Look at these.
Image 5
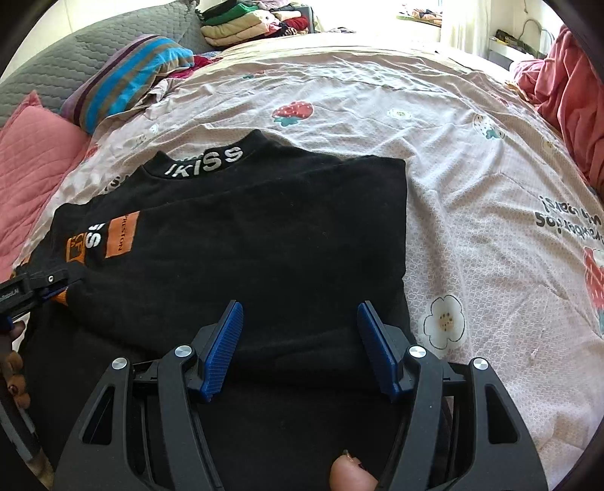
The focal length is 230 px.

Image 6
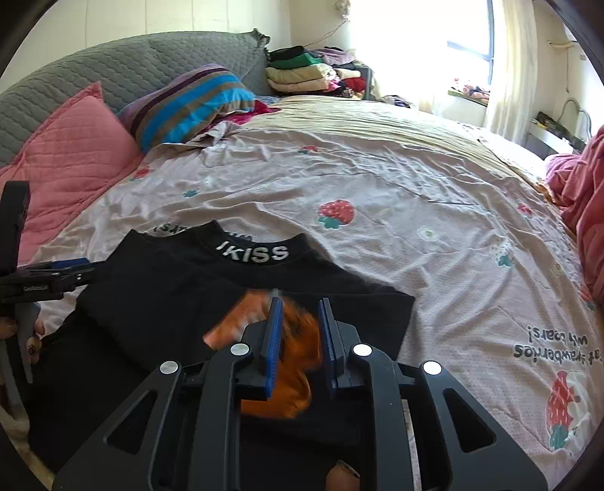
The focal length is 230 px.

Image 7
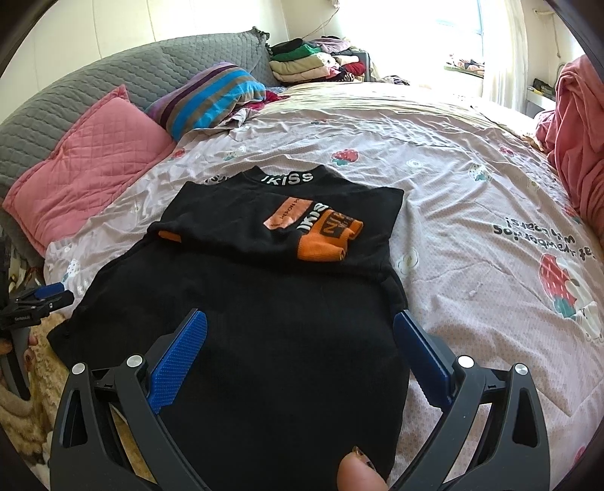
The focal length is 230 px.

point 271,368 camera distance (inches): 6.6
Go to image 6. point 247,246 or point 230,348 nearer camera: point 230,348
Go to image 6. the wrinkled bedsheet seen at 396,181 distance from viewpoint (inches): 16.4
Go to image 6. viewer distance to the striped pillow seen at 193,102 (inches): 25.3
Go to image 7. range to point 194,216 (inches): 12.9
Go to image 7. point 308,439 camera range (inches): 4.8
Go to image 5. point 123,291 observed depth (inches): 5.5
